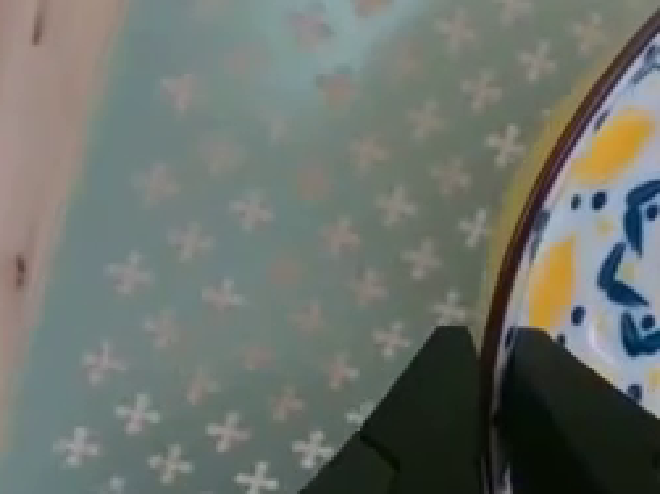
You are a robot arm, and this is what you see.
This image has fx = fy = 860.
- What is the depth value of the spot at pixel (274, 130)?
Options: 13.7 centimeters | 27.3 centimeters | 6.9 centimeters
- 27.3 centimeters
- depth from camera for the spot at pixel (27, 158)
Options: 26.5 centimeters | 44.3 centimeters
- 26.5 centimeters
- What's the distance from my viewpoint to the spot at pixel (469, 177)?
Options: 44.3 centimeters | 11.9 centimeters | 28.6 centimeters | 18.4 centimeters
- 28.6 centimeters
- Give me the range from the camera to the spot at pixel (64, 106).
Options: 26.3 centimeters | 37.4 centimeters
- 26.3 centimeters
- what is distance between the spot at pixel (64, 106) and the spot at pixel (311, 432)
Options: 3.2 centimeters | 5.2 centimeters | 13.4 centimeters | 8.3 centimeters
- 13.4 centimeters
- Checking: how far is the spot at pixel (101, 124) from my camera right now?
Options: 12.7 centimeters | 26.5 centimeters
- 26.5 centimeters
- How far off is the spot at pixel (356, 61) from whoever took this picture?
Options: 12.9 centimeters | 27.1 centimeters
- 27.1 centimeters
